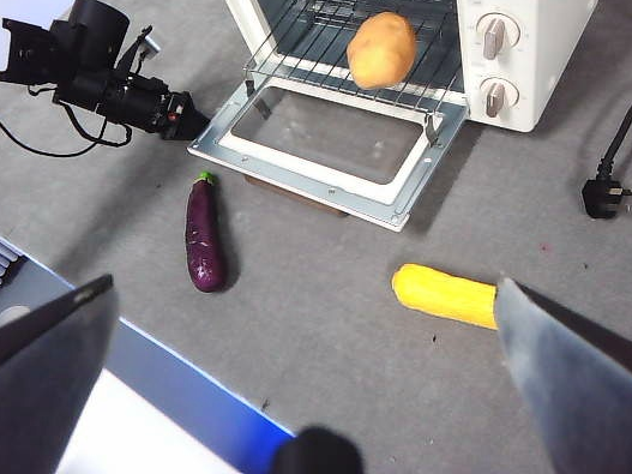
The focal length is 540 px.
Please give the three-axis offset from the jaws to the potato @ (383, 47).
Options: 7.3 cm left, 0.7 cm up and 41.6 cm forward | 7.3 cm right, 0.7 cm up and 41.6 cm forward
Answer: 7.3 cm right, 0.7 cm up and 41.6 cm forward
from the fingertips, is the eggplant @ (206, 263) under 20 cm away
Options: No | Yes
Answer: No
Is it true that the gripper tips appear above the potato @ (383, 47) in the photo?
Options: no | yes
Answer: no
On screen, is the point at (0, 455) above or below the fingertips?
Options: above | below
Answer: below
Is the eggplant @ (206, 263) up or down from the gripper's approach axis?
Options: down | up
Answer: down
